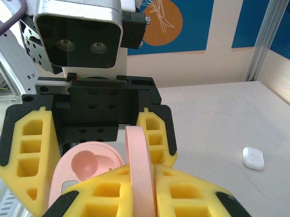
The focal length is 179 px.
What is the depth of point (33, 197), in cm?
9.4
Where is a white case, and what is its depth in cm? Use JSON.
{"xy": [252, 158], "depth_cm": 43.1}
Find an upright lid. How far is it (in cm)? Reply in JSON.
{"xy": [139, 158], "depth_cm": 7.2}
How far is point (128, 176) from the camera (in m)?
0.075
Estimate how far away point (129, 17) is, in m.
0.103
